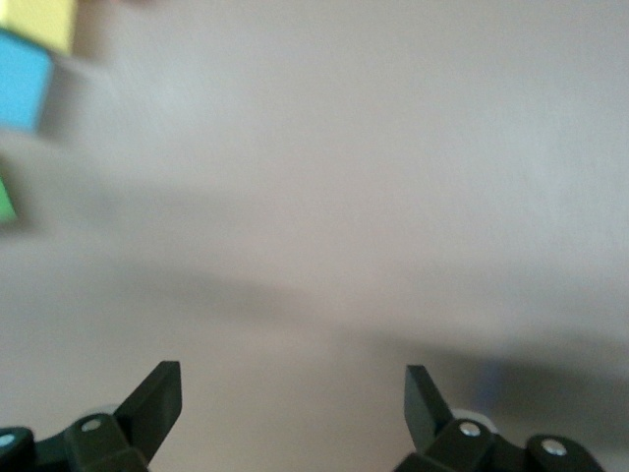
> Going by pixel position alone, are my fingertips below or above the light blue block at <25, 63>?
Below
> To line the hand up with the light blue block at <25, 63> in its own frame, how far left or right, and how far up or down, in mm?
Left 205 millimeters, up 181 millimeters
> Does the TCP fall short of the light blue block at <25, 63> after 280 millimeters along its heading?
No
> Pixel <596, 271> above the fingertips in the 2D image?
Yes
